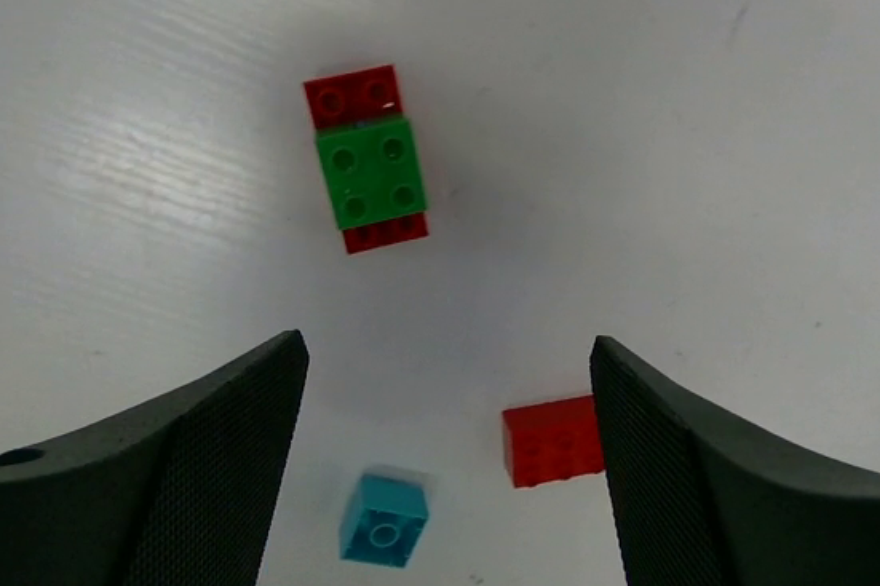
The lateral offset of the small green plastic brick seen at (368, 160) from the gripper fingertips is 2.8 centimeters to the left.
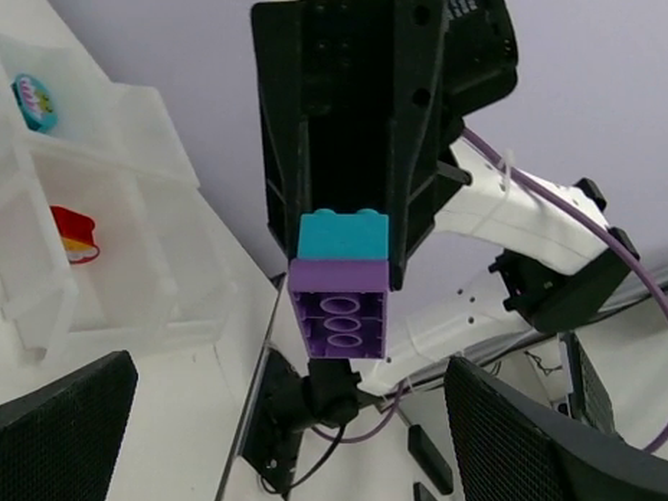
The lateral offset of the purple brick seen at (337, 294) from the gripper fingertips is 1.5 centimeters to the right.
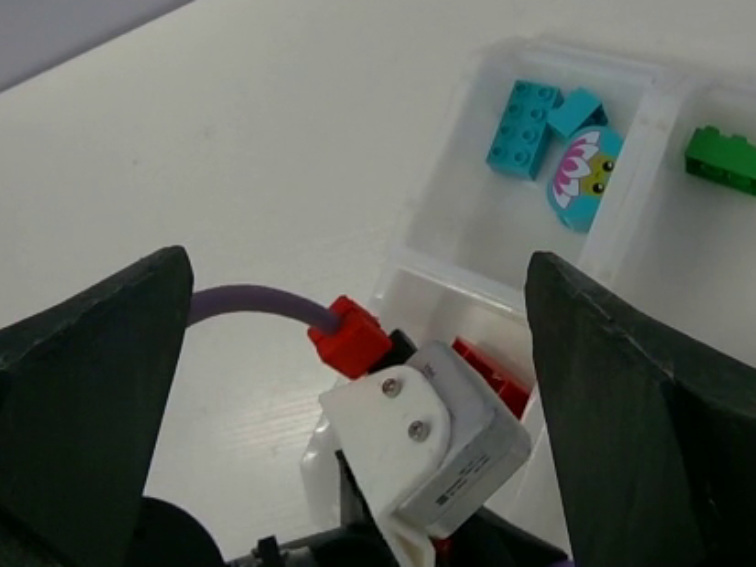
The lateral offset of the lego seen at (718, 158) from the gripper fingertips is 19.9 centimeters to the right.
